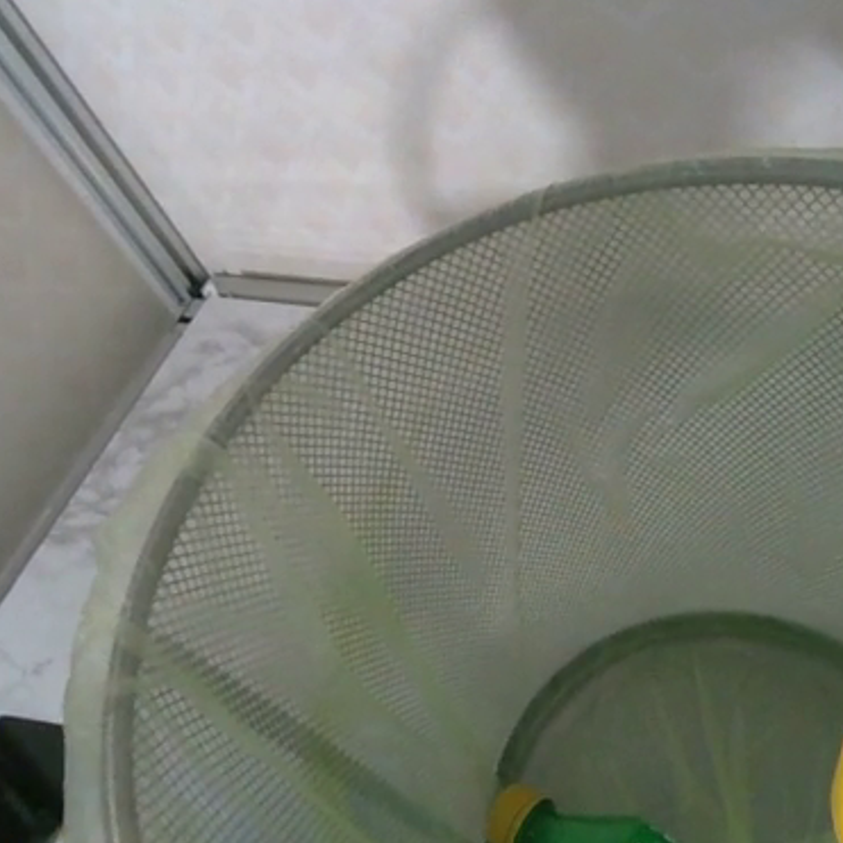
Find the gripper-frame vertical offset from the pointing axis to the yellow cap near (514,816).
Down 26.1 centimetres
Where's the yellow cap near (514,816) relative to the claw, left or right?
Right
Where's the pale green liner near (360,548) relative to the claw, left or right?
Left
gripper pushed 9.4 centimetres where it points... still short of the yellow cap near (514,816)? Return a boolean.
True
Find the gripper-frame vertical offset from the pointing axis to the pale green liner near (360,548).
Down 10.1 centimetres
